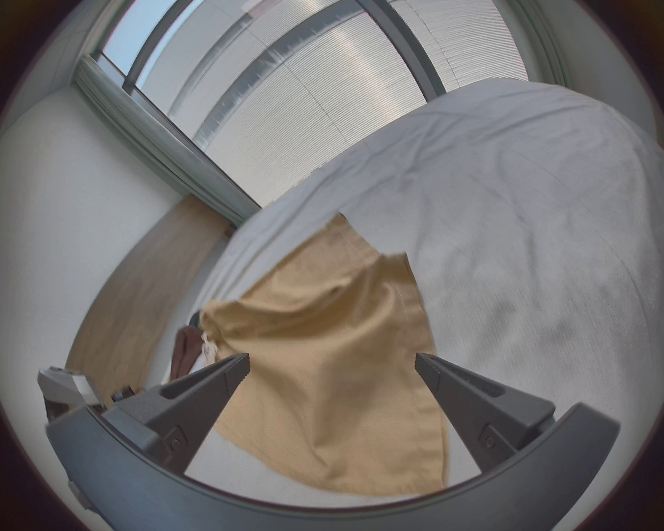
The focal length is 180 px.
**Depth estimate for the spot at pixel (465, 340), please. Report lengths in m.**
Approx. 0.127 m.

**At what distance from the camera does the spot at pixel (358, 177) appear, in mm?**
Approx. 476 mm.

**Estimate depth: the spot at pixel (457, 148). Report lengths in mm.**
Approx. 285 mm.

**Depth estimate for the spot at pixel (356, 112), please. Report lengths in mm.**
Approx. 817 mm.

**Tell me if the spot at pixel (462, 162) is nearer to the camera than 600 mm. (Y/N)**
Y.

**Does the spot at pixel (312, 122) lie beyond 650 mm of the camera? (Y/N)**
Y.

